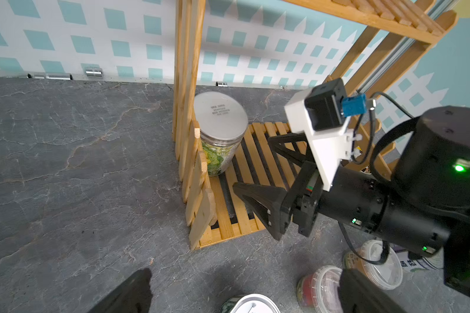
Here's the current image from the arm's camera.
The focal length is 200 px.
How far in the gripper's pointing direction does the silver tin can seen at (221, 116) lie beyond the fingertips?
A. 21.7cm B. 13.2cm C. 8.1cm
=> A. 21.7cm
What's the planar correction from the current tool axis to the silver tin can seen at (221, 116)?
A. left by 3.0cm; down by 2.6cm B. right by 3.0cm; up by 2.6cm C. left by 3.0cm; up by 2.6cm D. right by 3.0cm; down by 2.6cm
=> C. left by 3.0cm; up by 2.6cm
